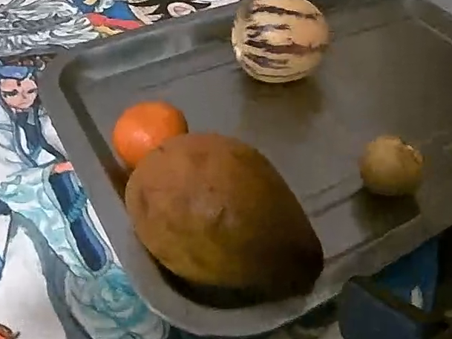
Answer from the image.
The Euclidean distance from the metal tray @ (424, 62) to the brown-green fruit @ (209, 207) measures 21 cm.
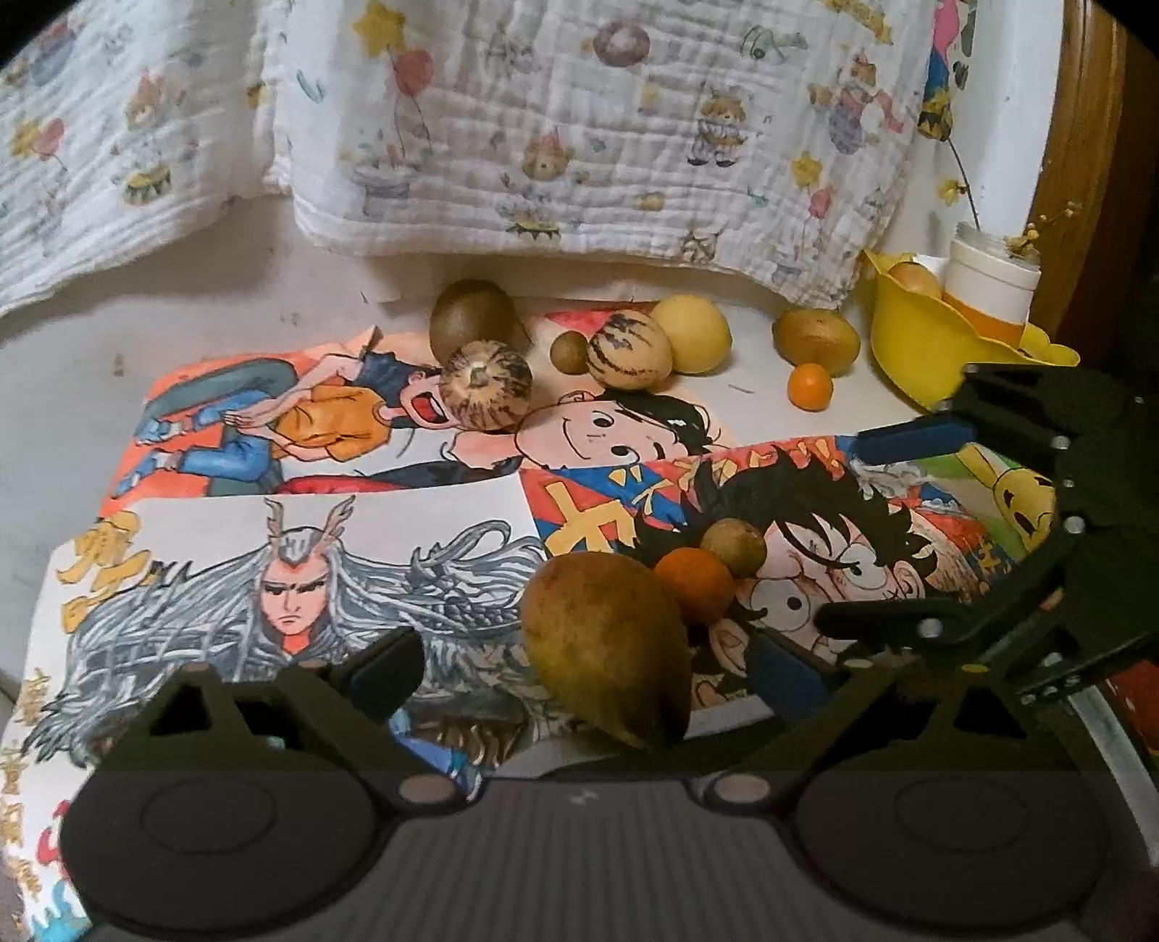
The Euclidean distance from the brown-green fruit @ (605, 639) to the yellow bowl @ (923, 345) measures 36 cm.
